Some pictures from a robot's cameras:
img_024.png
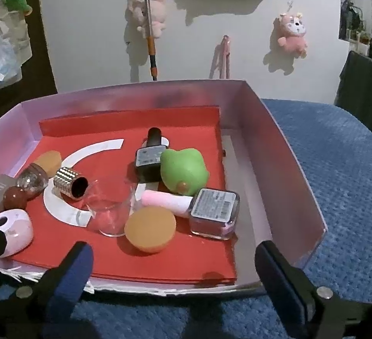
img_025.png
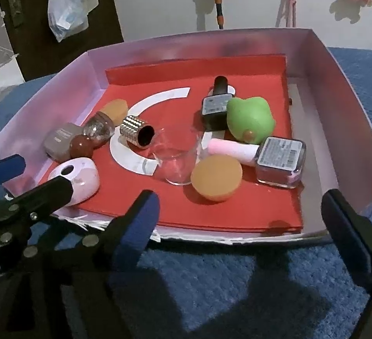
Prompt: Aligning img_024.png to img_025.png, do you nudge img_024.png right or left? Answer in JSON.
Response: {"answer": "right"}

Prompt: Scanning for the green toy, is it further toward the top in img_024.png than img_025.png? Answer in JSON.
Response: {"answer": "no"}

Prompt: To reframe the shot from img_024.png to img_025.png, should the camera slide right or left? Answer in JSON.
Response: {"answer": "left"}

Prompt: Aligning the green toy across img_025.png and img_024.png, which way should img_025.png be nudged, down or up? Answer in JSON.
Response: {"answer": "down"}

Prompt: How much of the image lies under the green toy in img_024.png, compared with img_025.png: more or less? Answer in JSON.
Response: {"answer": "less"}

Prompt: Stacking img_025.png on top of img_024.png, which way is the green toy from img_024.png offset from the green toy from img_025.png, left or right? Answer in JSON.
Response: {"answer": "left"}

